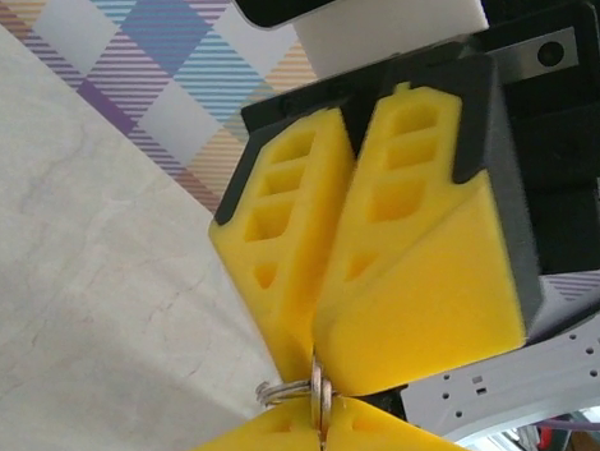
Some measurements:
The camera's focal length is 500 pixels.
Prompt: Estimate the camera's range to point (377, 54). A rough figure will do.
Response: 14 centimetres

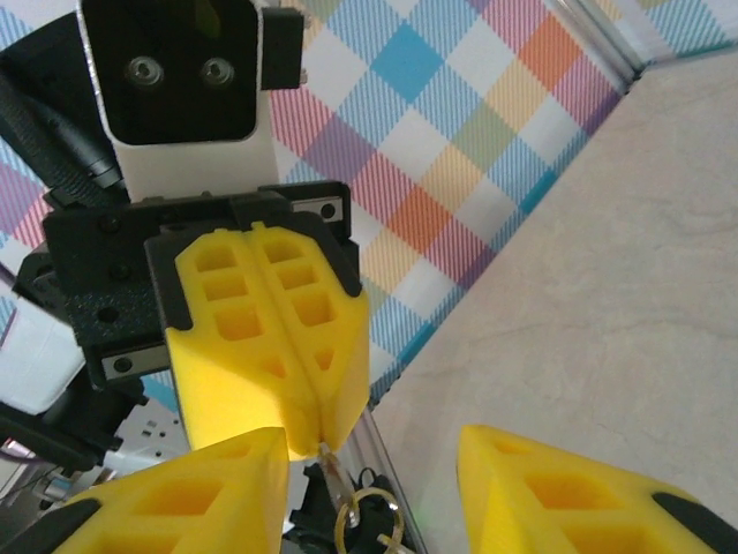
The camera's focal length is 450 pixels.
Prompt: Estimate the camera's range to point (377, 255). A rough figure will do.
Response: 77 centimetres

